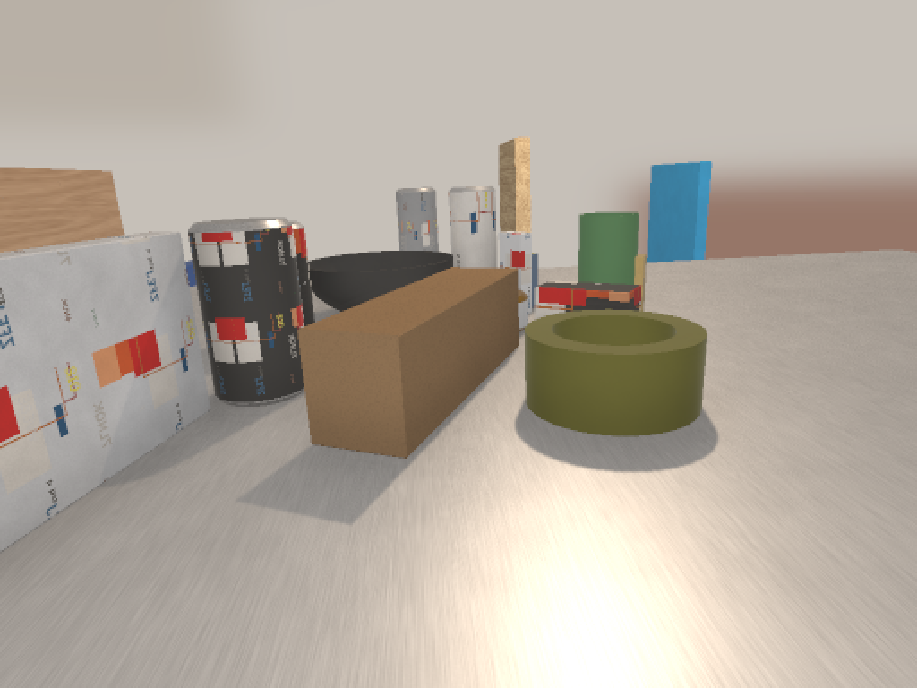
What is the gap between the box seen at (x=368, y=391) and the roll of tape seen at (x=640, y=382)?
3.6cm
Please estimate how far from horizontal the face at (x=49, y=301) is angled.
90°
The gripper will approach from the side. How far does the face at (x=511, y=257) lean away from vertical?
0°
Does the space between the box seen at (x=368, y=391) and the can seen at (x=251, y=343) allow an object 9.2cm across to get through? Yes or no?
no
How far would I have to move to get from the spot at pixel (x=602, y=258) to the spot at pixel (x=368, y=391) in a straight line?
40.2cm
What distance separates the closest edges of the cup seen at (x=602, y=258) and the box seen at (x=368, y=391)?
18.1cm
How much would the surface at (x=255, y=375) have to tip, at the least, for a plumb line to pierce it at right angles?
90°
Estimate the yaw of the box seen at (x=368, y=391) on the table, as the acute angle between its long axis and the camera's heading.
22°
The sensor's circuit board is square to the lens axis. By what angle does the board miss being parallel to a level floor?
74°
